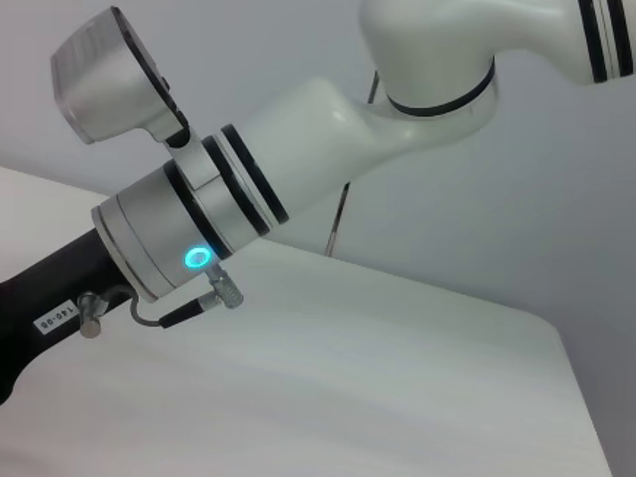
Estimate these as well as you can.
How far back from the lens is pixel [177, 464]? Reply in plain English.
It's 47.8 cm away.
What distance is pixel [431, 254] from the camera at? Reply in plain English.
I'd estimate 82.2 cm.
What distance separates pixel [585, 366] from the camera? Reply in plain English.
Estimated at 84.3 cm.
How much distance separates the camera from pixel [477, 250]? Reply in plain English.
Close to 81.7 cm.
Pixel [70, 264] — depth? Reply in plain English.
42.2 cm.
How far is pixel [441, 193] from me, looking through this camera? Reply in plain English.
Around 80.4 cm.
